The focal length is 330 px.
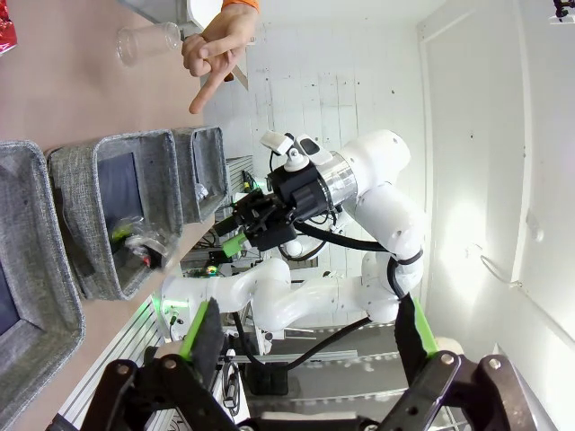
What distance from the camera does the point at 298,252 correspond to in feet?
6.525

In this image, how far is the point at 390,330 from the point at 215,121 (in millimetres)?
3457

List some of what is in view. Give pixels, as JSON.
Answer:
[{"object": "clear plastic cup", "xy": [148, 38]}]

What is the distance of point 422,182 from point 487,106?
1.523 metres

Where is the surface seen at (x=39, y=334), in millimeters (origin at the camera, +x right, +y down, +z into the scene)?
(-300, 136, 288)

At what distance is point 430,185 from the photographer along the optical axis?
11.347 feet

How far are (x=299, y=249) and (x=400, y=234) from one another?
147.5 centimetres

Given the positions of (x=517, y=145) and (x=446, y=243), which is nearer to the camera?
(x=517, y=145)

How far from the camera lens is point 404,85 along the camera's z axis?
126.94 inches

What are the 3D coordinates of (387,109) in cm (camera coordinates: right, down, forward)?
(106.3, -122.0, 331.2)

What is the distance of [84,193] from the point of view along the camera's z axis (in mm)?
334

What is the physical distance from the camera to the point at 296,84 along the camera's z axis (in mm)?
3257

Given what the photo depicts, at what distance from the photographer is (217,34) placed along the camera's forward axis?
39.3 cm

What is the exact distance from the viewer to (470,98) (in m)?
2.314

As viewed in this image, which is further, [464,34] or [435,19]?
[435,19]

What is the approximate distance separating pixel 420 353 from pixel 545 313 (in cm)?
219.0

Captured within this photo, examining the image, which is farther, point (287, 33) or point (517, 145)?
point (287, 33)

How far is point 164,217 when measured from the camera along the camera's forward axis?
2.081ft
